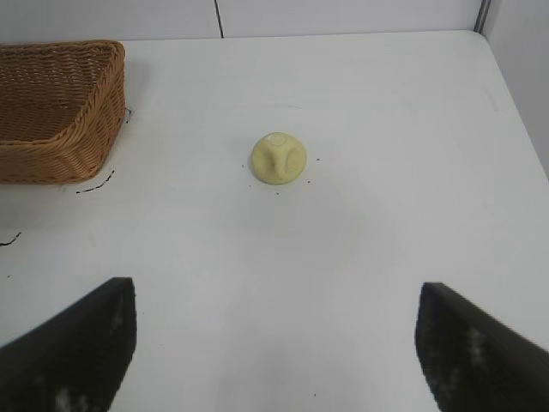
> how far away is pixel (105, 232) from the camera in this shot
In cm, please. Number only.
45
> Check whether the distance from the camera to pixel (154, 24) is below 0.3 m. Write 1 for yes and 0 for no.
0
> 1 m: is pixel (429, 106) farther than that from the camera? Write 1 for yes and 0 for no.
0
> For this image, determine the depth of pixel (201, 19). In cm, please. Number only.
69
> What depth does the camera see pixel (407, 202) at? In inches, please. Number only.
18
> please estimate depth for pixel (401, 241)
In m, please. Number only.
0.42
